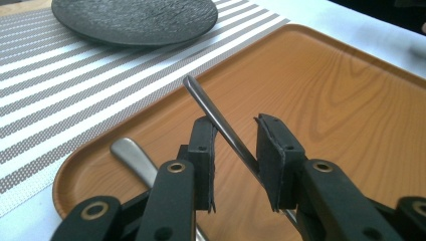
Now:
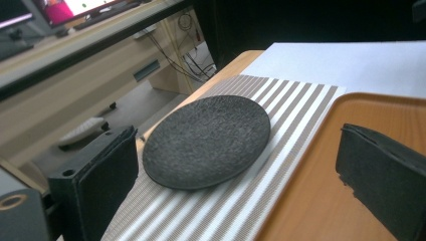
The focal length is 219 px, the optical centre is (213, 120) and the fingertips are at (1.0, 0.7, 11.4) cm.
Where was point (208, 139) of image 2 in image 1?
[149, 3]
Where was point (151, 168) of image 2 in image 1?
[60, 9]
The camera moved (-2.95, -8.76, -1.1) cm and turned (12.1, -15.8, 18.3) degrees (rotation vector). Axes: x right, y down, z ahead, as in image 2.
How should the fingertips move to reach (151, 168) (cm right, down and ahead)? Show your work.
In image 1: (60, 9)
Lens distortion: small
Corrected for the turn = (60, 9) rotated by (-12.1, 15.8, -18.3) degrees = (127, 107)
Shift in y = 107 - 168 = -61 px
Pixels from centre = 107 - 120 = -13 px
Depth = (focal length * move down - pixels from centre * move ahead) / shift = (219 * (-8.76) - (-13) * (-1.1)) / (-61) = (-1918.44 - 14.3) / (-61) = -1932.74 / (-61) = 31.7 cm
Right of the camera: about -9.1 cm
Down from the camera: about 7.0 cm
From the fingertips = (right, down, depth) - fingertips = (-9.1, 7.0, 31.7) - (1.0, 0.7, 11.4) = (-10.1, 6.3, 20.3) cm
Between the fingers? no
